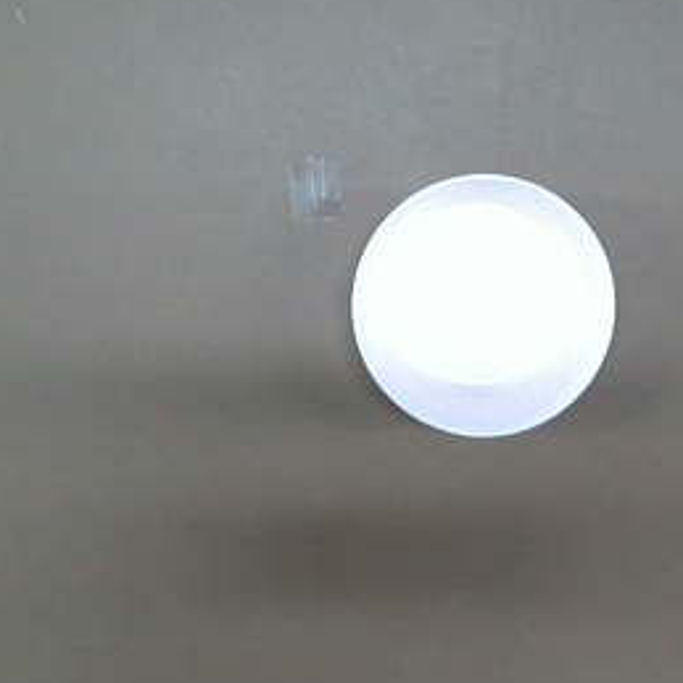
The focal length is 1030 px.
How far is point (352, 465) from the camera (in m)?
0.515
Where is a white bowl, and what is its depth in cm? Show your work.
Pixel: (481, 299)
Endpoints: (390, 398), (577, 212)
Apparent size = √((577 − 390)² + (398 − 212)²) = 264 px
Physical size ≈ 12.1 cm
Depth = focal length × physical size / apparent size = 1030 × 12.1 / 264 = 47.2 cm
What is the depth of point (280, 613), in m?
0.524
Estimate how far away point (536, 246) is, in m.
0.500
